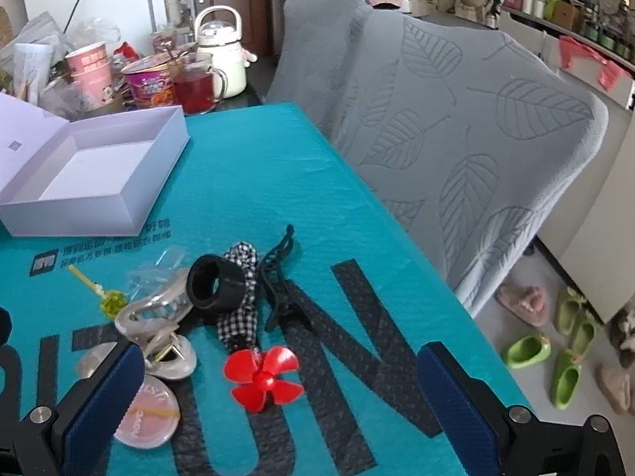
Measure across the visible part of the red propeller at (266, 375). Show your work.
Physical size ≈ 4.0 cm
Edge pixels: (239, 384), (298, 366)
Apparent size = √((298 − 239)² + (384 − 366)²) = 62 px
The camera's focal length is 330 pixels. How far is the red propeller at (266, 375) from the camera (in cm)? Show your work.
Depth = focal length × physical size / apparent size = 330 × 4.0 / 62 = 21.3 cm
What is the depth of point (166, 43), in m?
0.78
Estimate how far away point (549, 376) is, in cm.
83.9
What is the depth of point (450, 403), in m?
0.08
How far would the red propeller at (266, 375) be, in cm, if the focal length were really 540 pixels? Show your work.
Depth = focal length × physical size / apparent size = 540 × 4.0 / 62 = 34.8 cm
